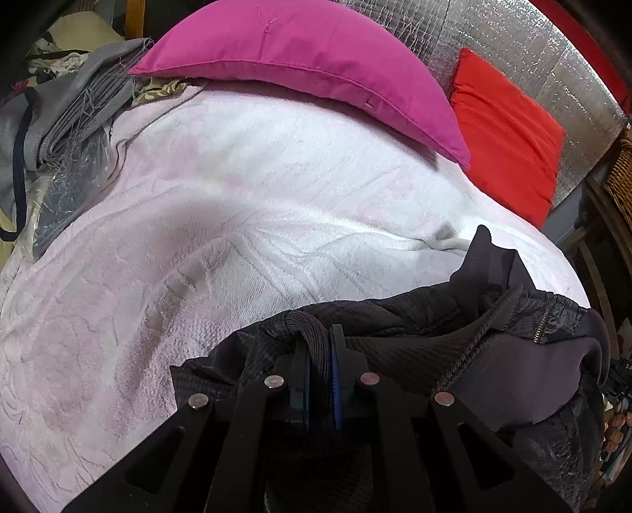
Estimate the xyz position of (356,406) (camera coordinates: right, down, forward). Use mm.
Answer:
(13, 44, 71)

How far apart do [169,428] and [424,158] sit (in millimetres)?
314

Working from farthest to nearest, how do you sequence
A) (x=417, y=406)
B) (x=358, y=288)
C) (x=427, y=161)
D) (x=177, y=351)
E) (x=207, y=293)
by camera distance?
1. (x=427, y=161)
2. (x=358, y=288)
3. (x=207, y=293)
4. (x=177, y=351)
5. (x=417, y=406)

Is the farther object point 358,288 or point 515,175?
point 515,175

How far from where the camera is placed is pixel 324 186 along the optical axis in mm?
242

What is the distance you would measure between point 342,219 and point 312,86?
14.5 centimetres

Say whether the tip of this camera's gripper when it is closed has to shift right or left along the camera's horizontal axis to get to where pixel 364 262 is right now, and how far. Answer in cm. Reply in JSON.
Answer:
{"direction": "right", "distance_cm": 4.6}

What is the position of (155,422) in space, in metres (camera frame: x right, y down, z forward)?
(-0.103, 0.097, 0.109)

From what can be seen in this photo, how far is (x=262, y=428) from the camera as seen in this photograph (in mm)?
57

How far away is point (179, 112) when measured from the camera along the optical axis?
20.3 centimetres

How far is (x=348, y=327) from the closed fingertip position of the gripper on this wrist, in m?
0.03

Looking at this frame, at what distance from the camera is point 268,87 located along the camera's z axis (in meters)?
0.21

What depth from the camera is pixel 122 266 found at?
0.543 feet

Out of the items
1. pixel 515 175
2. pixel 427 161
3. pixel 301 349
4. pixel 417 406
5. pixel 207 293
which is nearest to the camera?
pixel 417 406

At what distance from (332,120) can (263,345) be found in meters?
0.23

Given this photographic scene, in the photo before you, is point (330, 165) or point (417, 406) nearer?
point (417, 406)

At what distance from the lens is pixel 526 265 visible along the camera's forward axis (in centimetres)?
28.5

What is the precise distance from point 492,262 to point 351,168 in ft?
0.61

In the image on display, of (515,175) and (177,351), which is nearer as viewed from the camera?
(177,351)

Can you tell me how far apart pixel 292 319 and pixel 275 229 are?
0.13 meters

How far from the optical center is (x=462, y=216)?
0.27 metres

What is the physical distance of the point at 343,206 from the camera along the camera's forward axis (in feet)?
0.82

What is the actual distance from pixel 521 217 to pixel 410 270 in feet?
1.48

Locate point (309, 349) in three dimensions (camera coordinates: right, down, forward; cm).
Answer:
(-0.3, 3.4, 10.3)

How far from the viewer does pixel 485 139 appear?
377 millimetres

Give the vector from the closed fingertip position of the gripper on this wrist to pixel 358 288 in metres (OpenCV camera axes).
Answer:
(0.036, -0.020, 0.079)

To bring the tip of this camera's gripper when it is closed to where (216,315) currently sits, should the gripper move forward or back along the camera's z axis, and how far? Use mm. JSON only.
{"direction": "forward", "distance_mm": 31}
